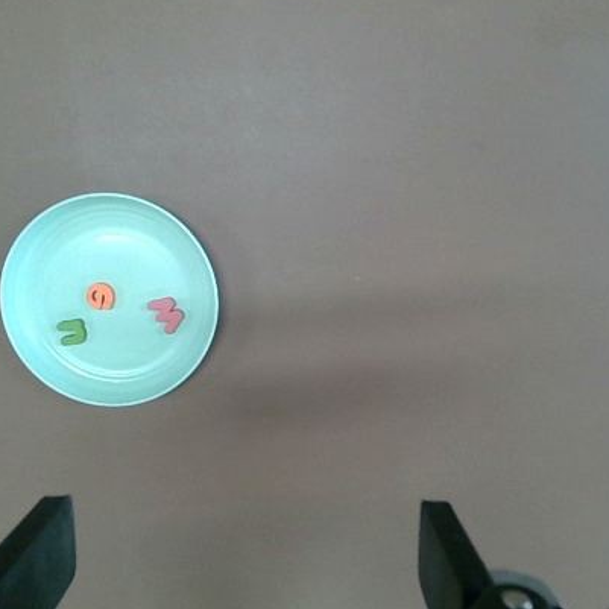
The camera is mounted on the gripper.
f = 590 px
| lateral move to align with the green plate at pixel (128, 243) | left: 14 centimeters |
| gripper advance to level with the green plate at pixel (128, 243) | 40 centimeters |
